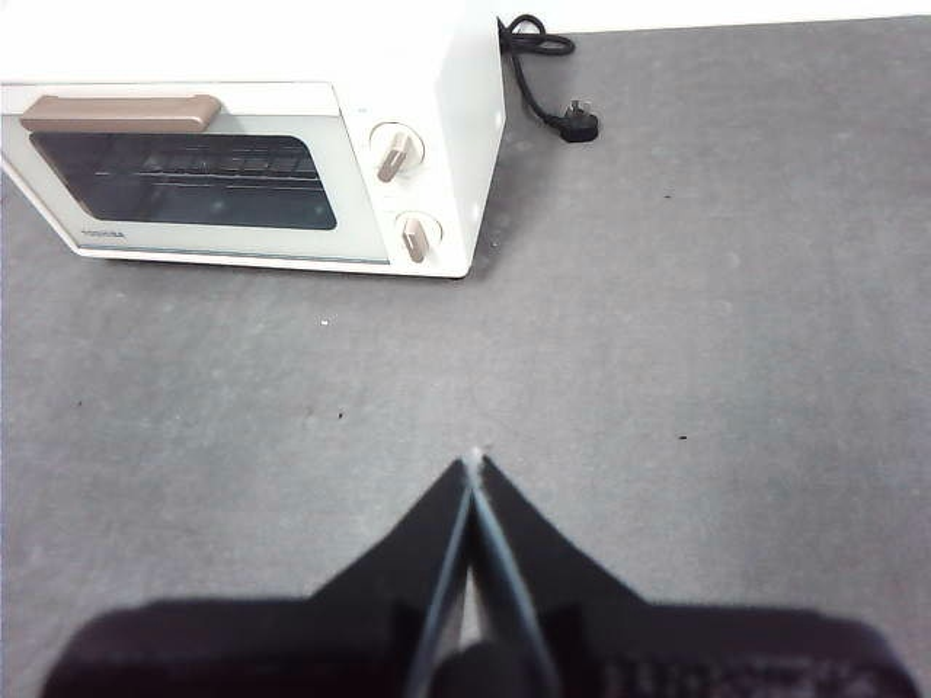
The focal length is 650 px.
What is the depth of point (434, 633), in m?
0.084
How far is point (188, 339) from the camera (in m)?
0.551
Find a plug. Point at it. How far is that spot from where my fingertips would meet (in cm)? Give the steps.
Where the fingertips would meet: pixel (476, 473), depth ≈ 13.4 cm
Plug: pixel (576, 127), depth ≈ 64.1 cm
Ahead = object depth - fingertip depth = 64.1 - 13.4 = 50.7 cm
Right of the fingertips ≈ 9.7 cm
Down from the fingertips ≈ -24.1 cm
Distance = √(ahead² + right² + down²) = √(50.7² + 9.7² + (-24.1)²) = 57.0 cm
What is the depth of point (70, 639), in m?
0.414
